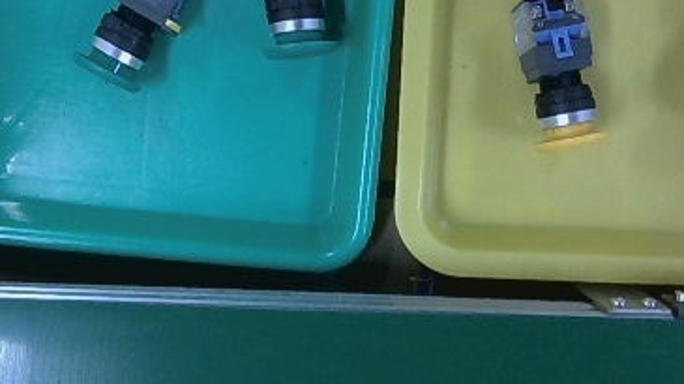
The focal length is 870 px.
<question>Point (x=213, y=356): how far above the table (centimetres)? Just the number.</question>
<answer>5.8</answer>
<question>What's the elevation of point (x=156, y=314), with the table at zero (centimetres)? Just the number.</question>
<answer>5.9</answer>
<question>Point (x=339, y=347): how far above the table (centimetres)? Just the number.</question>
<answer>5.6</answer>
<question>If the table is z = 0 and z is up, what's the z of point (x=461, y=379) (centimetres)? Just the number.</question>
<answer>5.3</answer>
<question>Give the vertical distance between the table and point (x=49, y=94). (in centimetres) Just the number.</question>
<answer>0.0</answer>
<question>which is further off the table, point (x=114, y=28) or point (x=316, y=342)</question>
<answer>point (x=316, y=342)</answer>
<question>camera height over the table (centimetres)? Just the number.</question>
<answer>46.0</answer>
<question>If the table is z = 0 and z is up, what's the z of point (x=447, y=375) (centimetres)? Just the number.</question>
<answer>5.3</answer>
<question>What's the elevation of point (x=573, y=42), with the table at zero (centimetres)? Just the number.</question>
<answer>1.9</answer>
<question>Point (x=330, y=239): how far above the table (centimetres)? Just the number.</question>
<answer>0.0</answer>
